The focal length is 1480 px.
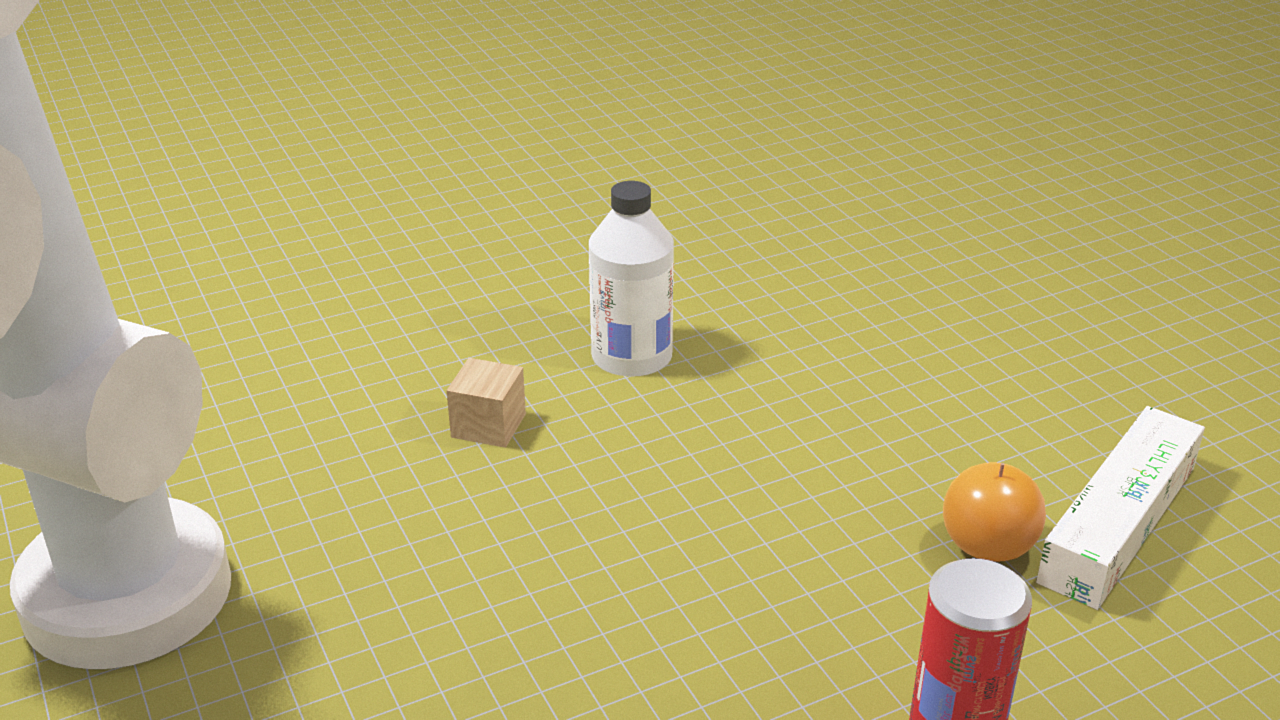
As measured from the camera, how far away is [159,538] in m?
0.91

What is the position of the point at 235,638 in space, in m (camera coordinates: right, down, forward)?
(-0.254, 0.175, 0.926)

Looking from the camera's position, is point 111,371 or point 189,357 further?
point 189,357

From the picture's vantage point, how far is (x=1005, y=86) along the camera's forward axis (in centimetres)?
159.5

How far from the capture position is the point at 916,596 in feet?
3.13

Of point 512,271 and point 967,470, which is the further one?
point 512,271

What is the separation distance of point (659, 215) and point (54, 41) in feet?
2.64

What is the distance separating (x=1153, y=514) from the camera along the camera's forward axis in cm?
99.0

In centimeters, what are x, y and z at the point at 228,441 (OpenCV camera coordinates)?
(-30.4, 6.0, 109.0)

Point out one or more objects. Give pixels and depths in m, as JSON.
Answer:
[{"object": "bottle", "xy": [631, 285], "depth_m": 1.108}, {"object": "box", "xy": [1119, 507], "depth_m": 0.967}]

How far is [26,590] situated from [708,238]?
2.160 ft

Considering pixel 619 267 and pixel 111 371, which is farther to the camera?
pixel 619 267

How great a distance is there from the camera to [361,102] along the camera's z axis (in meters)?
1.57

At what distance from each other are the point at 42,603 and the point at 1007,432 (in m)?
0.67

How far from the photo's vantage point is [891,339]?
1.20 m

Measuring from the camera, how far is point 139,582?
2.978 feet

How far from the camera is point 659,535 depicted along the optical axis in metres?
1.00

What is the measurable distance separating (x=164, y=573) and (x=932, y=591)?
0.47 meters
